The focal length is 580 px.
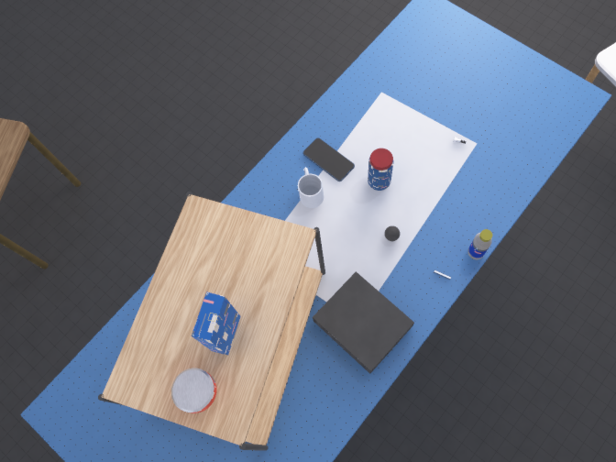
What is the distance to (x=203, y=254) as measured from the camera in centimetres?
128.6

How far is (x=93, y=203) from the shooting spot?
2.513 meters

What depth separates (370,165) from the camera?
61.47 inches

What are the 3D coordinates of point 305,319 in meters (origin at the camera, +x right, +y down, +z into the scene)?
(-0.006, 0.233, 1.536)

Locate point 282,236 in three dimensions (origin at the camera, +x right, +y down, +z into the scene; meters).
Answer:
(-0.056, 0.011, 1.289)

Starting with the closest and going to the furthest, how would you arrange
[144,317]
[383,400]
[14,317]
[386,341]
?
[144,317] → [386,341] → [383,400] → [14,317]

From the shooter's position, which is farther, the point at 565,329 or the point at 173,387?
the point at 565,329

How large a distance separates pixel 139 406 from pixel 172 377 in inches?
3.32

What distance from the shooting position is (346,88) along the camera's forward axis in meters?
1.802

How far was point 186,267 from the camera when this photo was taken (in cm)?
127.8

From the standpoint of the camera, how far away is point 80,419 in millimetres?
1500

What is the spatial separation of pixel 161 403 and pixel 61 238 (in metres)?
1.516

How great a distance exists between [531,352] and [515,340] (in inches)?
2.71

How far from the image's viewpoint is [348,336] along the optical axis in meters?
1.473

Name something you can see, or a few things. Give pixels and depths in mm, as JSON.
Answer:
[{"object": "can", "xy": [193, 390], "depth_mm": 1147}, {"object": "jar", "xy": [380, 169], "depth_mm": 1542}, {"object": "box", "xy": [363, 322], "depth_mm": 1484}, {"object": "bottle", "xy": [480, 244], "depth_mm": 1481}]

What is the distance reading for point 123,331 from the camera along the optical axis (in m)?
1.575

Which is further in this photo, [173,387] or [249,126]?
[249,126]

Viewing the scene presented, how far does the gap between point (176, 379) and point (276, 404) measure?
0.383 metres
